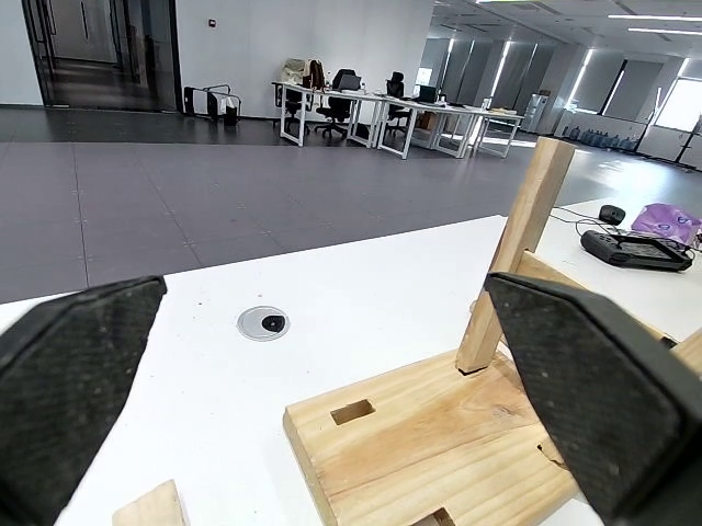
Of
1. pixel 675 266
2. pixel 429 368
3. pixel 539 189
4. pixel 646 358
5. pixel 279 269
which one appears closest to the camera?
pixel 646 358

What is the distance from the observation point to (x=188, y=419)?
0.880 feet

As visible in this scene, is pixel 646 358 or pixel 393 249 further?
pixel 393 249

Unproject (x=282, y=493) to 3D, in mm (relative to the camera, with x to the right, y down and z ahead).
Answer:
(-44, 150, 228)

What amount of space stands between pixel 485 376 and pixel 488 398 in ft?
0.090

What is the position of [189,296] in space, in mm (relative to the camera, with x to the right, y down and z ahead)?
(-189, 25, 401)

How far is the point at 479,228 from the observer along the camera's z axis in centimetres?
77.7

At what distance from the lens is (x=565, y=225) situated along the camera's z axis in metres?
0.883

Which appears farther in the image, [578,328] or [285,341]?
[285,341]

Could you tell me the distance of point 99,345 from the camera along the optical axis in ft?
0.228

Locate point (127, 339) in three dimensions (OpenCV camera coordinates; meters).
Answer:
(-0.052, 0.015, 0.079)

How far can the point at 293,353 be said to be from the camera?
349mm

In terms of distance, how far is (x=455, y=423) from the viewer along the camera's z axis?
0.265 metres

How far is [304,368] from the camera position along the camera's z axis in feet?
1.094

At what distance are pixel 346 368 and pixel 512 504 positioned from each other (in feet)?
0.570

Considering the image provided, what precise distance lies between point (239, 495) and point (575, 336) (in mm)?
240

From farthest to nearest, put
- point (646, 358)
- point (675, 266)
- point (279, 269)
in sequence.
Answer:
point (675, 266), point (279, 269), point (646, 358)

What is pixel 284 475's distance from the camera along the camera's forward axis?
0.784 feet

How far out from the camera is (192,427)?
0.263m

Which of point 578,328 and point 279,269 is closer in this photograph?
point 578,328

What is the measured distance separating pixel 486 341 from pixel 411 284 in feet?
0.770

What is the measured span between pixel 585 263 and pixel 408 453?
650 mm

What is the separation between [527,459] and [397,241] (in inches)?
17.54
